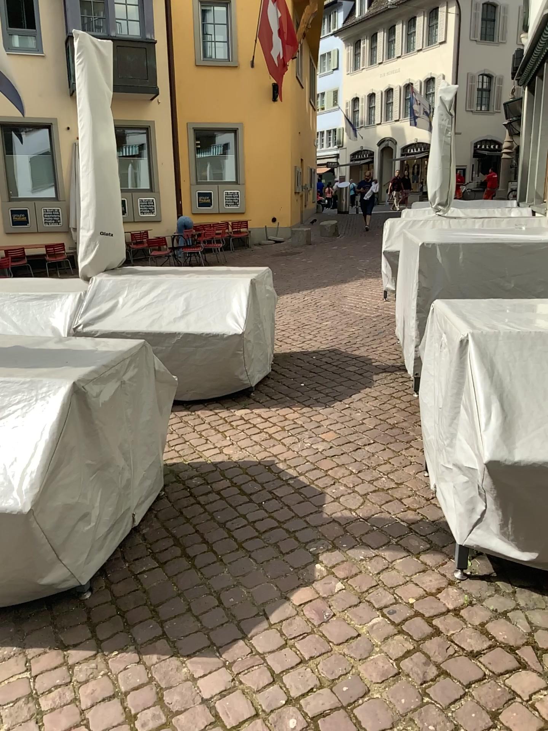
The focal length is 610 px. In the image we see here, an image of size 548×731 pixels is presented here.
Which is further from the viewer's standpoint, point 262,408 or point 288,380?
point 288,380

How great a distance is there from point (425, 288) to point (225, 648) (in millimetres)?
2716

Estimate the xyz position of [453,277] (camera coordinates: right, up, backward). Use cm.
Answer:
(117, 52, -393)

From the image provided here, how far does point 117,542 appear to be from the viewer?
2.57 m

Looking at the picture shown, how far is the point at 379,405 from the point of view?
407 cm

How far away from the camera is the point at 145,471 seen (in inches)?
113

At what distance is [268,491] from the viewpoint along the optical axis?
3084mm

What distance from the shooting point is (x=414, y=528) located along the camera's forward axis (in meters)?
2.61

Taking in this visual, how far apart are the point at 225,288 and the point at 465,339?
96.2 inches

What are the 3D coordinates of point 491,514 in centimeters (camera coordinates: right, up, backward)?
(74, -53, -206)

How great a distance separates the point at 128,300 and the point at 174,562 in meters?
2.39

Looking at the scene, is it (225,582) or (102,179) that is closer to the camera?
(225,582)

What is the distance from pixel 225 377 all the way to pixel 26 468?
236cm

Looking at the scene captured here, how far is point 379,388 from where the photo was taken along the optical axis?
4391 mm

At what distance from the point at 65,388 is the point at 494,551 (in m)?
1.64

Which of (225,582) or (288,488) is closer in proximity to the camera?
(225,582)

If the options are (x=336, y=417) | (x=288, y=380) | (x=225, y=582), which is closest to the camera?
(x=225, y=582)

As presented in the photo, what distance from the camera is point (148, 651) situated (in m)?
2.07

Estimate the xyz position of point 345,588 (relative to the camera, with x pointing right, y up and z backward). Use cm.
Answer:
(27, -86, -226)

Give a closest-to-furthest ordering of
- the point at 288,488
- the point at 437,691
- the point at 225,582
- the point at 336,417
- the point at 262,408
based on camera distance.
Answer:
the point at 437,691
the point at 225,582
the point at 288,488
the point at 336,417
the point at 262,408

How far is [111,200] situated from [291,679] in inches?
146

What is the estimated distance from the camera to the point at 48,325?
4473mm

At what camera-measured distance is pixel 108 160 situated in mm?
4508
